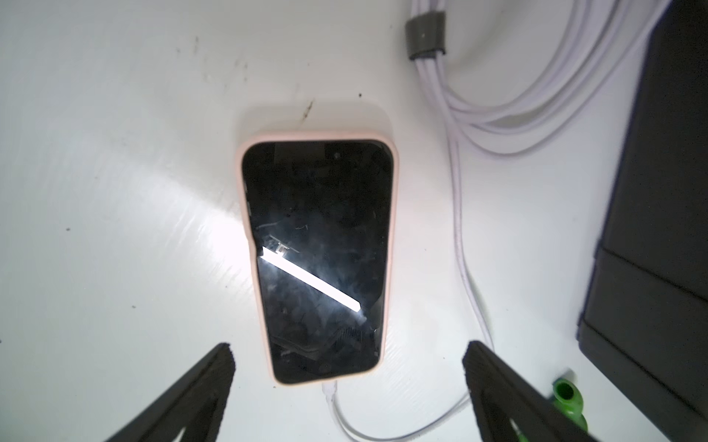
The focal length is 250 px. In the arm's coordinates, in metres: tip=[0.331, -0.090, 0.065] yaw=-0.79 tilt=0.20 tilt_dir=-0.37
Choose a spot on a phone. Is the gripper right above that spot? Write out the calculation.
Phone: at (318, 260)
Where the gripper would land: (334, 277)
Offset right in the image: about -0.009 m
Offset up in the image: about 0.011 m
Image right, in the arm's axes = (cos(yaw), sin(yaw)) = (cos(-0.79), sin(-0.79)) = (0.704, -0.710)
Image up, in the arm's axes = (-sin(yaw), cos(yaw)) = (0.710, 0.704)
Move = offset right * image right + offset up * image up = -0.009 * (0.704, -0.710) + 0.011 * (0.710, 0.704) = (0.001, 0.014) m
New position = tip + move = (0.331, -0.090) + (0.001, 0.014) = (0.332, -0.076) m
Length of the move = sqrt(0.001^2 + 0.014^2) = 0.014 m
Lined up (within 0.02 m)? 0.014 < 0.02, so yes
